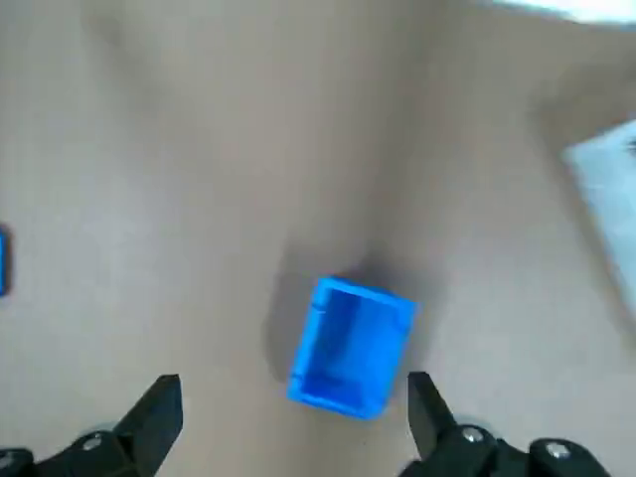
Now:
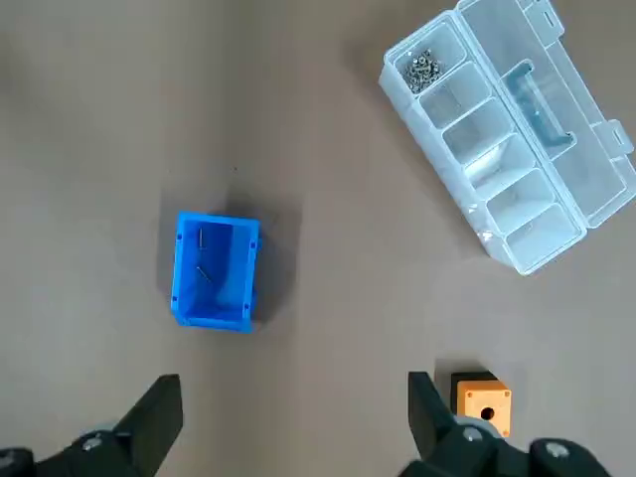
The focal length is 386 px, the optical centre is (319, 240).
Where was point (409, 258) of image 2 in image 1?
[562, 361]
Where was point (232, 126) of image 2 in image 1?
[383, 181]
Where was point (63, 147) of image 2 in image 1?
[186, 177]
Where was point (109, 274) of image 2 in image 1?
[213, 327]
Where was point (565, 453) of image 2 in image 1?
on the gripper
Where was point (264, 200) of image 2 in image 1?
[406, 270]
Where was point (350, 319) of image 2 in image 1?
[480, 420]
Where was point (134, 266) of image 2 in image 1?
[243, 323]
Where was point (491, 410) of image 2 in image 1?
out of view
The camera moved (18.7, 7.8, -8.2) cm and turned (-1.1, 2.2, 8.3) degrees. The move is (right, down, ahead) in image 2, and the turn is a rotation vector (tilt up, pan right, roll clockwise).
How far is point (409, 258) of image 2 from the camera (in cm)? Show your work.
Match in image 1: (562, 361)
Lens distortion: small
With the camera's turn undone = (562, 361) rotated by (1.1, -2.2, -8.3) degrees = (555, 316)
Disparity in x = 555 - 409 = 146 px
Pixels from centre = 555 - 319 = 236 px
Depth = (focal length · move right - pixels from centre · move ahead) / disparity = (386 · 18.7 - 236 · (-8.2)) / 146 = (7218.2 - (-1935.2)) / 146 = 9153.4 / 146 = 62.7 cm
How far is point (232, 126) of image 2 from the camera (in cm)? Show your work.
Match in image 1: (383, 181)
Lens distortion: small
With the camera's turn undone = (383, 181) rotated by (1.1, -2.2, -8.3) degrees = (358, 166)
Disparity in x = 358 - 232 = 126 px
Pixels from centre = 358 - 319 = 39 px
Depth = (focal length · move right - pixels from centre · move ahead) / disparity = (386 · 18.7 - 39 · (-8.2)) / 126 = (7218.2 - (-319.8)) / 126 = 7538 / 126 = 59.8 cm
